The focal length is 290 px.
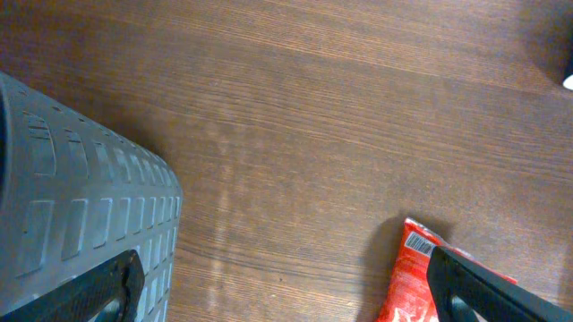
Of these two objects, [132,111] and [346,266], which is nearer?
[346,266]

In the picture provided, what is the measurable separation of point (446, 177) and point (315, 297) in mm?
211

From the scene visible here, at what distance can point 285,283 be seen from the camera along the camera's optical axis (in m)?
0.339

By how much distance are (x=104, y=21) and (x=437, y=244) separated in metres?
0.490

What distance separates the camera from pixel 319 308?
335 mm

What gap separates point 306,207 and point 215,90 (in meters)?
0.184

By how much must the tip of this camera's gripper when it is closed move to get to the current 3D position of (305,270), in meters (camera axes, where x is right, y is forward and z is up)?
(0.022, 0.245, -0.094)

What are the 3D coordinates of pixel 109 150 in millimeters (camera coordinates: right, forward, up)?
(-111, 179, 7)

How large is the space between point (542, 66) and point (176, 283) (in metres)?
0.519

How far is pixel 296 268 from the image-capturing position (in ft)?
1.116

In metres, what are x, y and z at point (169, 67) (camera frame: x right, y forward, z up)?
(-0.150, 0.367, 0.120)

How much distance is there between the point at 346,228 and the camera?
34.3 centimetres

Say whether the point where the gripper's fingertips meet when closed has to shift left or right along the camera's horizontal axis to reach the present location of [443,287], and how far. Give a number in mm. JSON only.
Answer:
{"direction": "right", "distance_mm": 47}

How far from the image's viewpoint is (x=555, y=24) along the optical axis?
363mm

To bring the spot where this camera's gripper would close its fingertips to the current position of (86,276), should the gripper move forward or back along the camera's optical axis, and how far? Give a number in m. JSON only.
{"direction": "back", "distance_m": 0.023}

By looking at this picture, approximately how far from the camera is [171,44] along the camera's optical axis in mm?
370

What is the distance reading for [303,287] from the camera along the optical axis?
0.338 metres

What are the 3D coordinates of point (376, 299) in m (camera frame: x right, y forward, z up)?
(0.102, 0.335, -0.159)

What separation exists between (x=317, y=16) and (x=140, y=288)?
0.368m

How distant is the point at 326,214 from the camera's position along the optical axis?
1.134ft

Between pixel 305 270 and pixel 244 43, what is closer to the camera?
pixel 305 270

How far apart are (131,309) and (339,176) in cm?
28.5

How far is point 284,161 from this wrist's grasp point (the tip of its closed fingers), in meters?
0.260

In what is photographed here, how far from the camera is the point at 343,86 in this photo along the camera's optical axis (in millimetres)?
361
